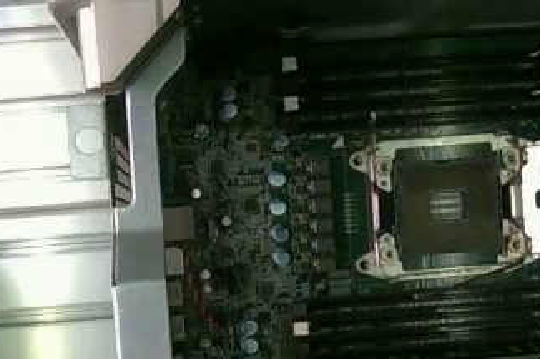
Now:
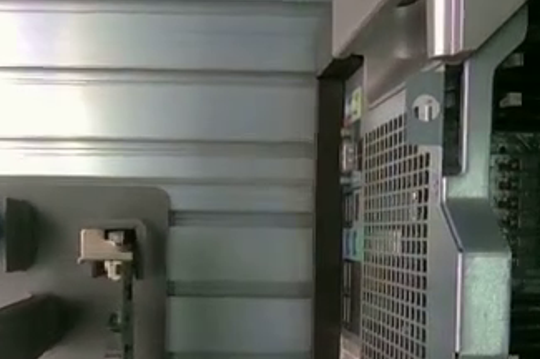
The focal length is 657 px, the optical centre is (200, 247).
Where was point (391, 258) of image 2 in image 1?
hidden
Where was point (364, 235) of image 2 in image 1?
hidden
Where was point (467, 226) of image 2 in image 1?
[130, 258]
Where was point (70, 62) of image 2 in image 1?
out of view
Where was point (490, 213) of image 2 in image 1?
[159, 241]
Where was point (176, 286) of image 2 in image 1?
out of view
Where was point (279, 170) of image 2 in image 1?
[81, 193]
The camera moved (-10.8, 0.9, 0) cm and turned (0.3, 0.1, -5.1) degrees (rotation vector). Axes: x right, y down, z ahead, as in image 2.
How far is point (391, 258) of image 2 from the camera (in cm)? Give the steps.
In image 1: hidden, so can't triangulate
Depth by eye ≈ 27.0 cm
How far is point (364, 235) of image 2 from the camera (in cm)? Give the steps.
In image 1: hidden, so can't triangulate
Depth by eye ≈ 30.8 cm
